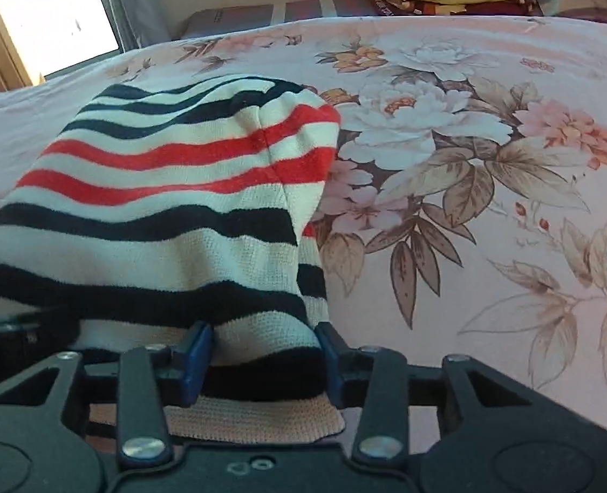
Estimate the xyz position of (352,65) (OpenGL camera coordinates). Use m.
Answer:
(0.051, 0.175, -0.363)

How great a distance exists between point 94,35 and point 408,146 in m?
3.285

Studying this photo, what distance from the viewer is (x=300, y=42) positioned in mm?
415

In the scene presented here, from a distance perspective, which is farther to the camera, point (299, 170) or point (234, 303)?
point (299, 170)

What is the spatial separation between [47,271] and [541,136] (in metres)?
0.334

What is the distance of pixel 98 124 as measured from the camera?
267mm

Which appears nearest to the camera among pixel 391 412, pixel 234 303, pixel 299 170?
pixel 391 412

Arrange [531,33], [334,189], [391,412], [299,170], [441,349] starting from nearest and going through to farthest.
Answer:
[391,412] < [441,349] < [299,170] < [334,189] < [531,33]

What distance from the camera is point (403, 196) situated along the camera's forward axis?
23.6cm

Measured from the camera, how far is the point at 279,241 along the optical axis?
16.9 centimetres

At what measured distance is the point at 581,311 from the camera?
16.5cm

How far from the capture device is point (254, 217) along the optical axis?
0.176 metres

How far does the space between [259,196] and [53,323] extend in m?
0.108

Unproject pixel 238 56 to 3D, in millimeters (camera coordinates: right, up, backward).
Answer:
(-70, 213, -414)

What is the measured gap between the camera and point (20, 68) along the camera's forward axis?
177.6cm

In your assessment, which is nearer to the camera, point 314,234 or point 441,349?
point 441,349

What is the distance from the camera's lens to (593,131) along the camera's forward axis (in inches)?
10.09

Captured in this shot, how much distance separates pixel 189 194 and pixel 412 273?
11.8 centimetres

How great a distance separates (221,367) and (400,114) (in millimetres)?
243

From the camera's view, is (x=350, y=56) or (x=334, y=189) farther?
(x=350, y=56)

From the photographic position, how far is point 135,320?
0.152 meters

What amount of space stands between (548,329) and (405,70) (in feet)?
0.890

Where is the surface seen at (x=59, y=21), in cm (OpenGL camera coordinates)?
(-188.7, 179.0, -238.5)
